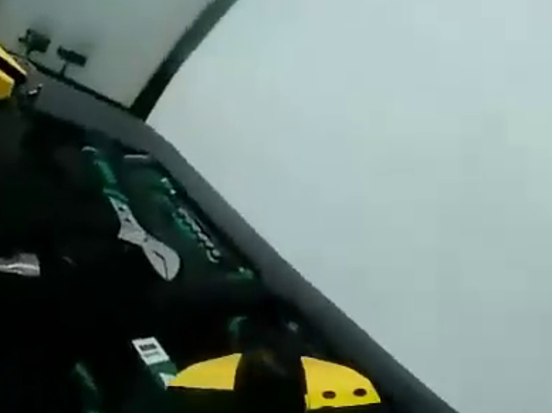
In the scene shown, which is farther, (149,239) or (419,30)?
(419,30)

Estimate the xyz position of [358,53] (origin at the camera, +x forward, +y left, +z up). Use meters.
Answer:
(0.581, -0.180, 0.339)

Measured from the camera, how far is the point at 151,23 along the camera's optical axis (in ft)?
2.375

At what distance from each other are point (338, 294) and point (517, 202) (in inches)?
14.39

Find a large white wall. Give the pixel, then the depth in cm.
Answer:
[463, 165], 45.0 cm

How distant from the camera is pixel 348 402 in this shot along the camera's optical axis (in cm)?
7.1

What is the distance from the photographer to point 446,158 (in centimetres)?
46.7

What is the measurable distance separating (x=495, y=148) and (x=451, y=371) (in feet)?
1.303

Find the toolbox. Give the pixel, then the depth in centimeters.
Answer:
[108, 250], 17.5 centimeters

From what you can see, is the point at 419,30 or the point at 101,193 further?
the point at 419,30

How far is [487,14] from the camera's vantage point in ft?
1.475

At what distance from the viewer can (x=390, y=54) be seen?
0.546m

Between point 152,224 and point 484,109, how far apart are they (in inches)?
22.48

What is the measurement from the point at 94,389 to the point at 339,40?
727 millimetres

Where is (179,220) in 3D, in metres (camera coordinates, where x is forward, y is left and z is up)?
(0.298, 0.100, -0.014)

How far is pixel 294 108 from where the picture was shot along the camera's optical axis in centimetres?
62.8

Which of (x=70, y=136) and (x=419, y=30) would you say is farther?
(x=419, y=30)

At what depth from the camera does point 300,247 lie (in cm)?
56.3

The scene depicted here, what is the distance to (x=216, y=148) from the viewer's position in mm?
706
